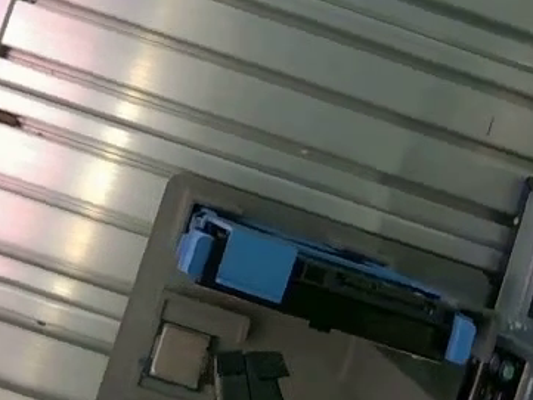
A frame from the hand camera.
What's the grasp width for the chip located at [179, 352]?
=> 3.2 cm
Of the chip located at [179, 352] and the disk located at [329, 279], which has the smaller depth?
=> The disk
